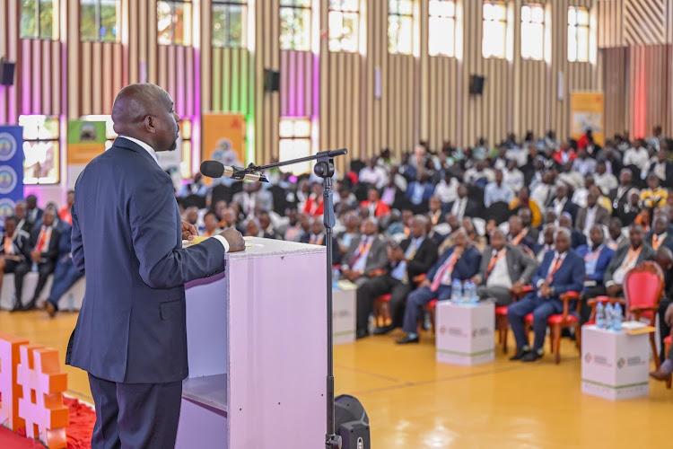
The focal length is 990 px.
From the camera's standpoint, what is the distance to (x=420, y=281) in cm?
1004

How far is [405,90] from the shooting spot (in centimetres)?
2116

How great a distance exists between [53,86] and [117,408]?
15066 mm

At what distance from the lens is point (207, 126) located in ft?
56.0

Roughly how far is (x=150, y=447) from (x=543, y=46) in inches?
829

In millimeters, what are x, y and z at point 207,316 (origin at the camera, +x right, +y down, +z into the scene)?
(-462, 330, 3543)

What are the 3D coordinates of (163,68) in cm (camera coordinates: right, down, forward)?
(-321, -289, 1834)

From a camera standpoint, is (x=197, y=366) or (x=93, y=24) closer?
(x=197, y=366)

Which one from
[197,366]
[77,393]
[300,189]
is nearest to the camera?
[197,366]

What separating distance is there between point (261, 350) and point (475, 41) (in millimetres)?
19529

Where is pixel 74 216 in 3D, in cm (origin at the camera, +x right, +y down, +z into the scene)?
(-85, -2, 321)

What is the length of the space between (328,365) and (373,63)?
1785 cm

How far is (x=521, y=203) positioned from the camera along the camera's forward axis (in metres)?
13.4

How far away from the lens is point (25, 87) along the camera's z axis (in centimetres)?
1691

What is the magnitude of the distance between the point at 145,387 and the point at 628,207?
10724 millimetres

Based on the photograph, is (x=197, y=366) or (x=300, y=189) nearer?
(x=197, y=366)

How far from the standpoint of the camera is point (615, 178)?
1585cm

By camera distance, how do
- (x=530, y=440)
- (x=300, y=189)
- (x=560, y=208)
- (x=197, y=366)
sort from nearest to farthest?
(x=197, y=366)
(x=530, y=440)
(x=560, y=208)
(x=300, y=189)

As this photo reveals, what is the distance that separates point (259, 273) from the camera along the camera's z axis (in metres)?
3.06

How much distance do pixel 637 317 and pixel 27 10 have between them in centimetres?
1260

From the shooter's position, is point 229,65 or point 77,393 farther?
point 229,65

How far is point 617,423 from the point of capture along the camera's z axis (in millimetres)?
6449

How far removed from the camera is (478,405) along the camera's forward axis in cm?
697
